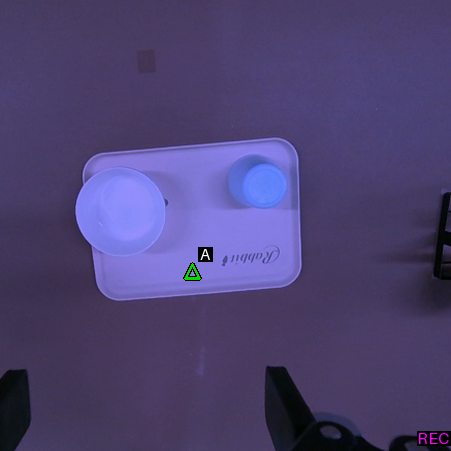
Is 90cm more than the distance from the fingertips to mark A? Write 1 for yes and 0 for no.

1

